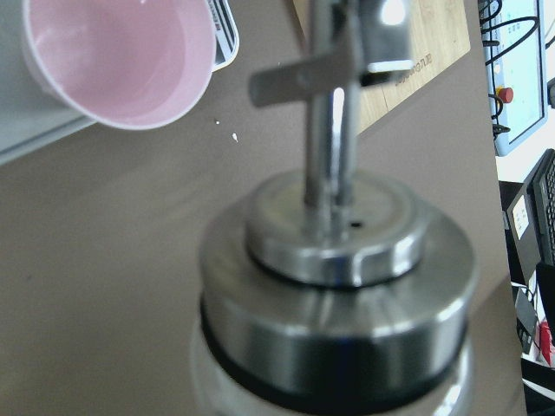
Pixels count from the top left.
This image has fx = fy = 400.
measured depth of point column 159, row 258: 31.4 cm
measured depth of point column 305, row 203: 16.9 cm
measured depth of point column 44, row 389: 27.8 cm
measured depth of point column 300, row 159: 38.3 cm
